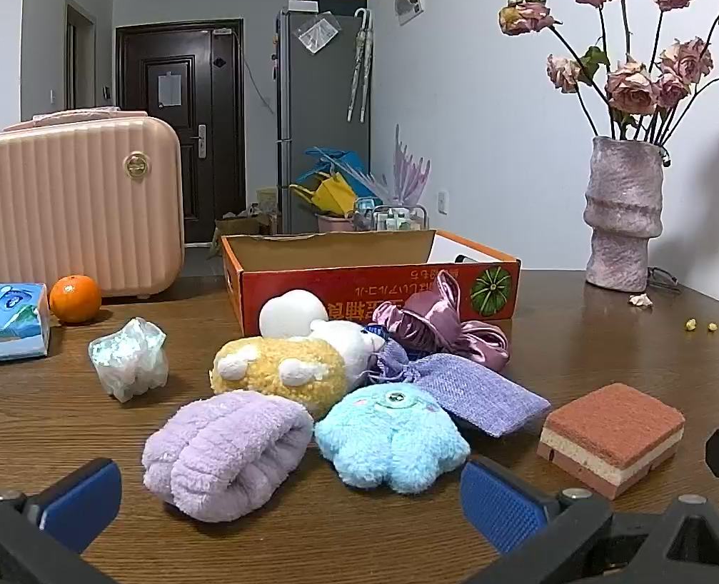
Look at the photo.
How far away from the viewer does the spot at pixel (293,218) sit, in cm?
Looks like 324.9 cm.
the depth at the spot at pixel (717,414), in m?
The spot at pixel (717,414) sits about 0.393 m away.
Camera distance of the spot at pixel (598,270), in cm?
I'd estimate 80.6 cm.
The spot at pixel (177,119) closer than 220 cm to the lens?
no
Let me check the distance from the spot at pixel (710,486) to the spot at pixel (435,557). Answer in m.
It's about 0.214 m.
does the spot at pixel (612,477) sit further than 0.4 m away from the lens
no
